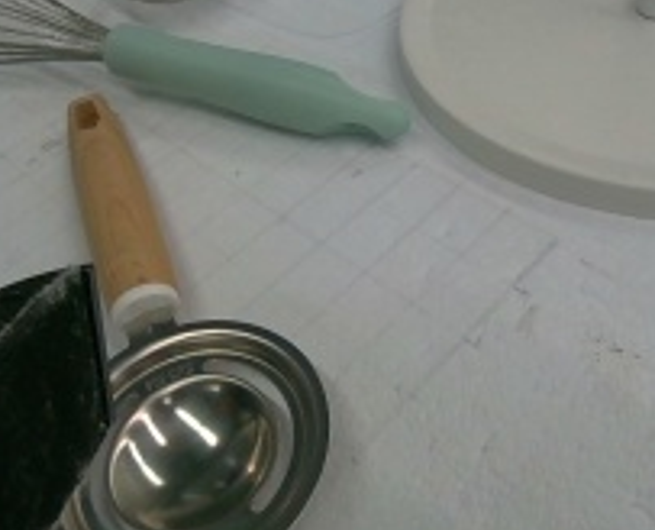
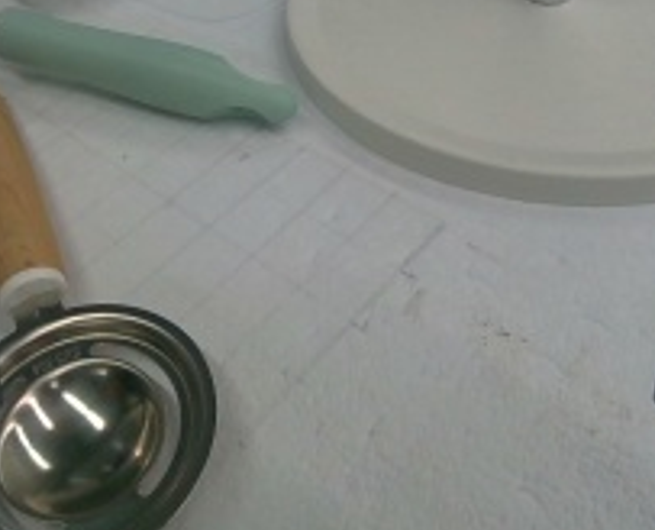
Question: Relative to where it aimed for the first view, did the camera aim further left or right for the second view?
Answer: Right

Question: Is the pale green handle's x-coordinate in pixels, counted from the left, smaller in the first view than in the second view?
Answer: No

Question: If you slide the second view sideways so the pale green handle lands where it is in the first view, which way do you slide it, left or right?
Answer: Right

